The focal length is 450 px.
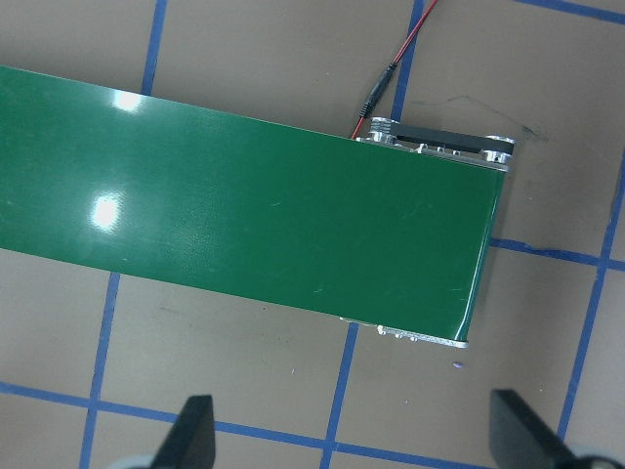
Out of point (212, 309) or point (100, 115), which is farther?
point (212, 309)

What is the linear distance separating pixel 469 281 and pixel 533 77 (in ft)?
0.72

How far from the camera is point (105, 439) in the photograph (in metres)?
0.46

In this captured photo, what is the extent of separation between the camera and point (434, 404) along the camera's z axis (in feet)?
1.53

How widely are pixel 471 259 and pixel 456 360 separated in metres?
0.13

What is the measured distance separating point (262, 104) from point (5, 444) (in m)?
0.44

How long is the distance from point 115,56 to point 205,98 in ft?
0.31

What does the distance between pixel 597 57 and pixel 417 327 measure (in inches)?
12.70

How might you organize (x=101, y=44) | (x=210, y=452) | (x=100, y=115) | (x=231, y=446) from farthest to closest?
1. (x=231, y=446)
2. (x=101, y=44)
3. (x=100, y=115)
4. (x=210, y=452)

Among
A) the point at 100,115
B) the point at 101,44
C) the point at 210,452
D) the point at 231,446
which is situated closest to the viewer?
the point at 210,452

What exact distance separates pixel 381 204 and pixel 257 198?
0.10 m

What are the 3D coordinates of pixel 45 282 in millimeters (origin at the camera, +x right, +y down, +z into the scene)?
(-270, 49, 449)

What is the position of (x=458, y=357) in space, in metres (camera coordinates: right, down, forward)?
(0.146, 0.127, 0.464)

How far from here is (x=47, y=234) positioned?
378 mm

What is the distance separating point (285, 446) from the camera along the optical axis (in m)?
0.47

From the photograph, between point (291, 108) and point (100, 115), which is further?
point (291, 108)

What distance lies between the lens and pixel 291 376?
1.516 feet

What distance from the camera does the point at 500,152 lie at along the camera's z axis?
378mm

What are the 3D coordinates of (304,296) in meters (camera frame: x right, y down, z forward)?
(-0.010, 0.053, 0.386)

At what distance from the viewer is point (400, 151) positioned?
375 mm

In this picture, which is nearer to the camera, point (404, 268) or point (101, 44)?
point (404, 268)

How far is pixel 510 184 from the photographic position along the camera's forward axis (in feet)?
1.48

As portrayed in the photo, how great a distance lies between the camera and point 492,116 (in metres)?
0.45
